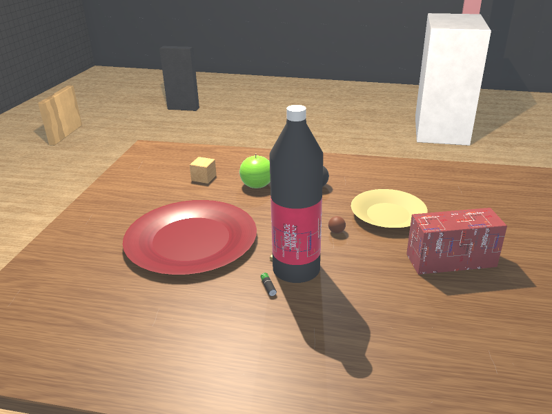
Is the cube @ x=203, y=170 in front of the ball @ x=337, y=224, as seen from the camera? no
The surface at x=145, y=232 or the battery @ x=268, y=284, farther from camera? surface at x=145, y=232
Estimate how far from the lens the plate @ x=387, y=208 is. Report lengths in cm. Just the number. 114.2
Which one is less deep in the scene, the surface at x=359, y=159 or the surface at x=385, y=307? surface at x=385, y=307
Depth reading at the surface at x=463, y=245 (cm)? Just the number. 92.6
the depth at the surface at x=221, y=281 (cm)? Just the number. 94.3
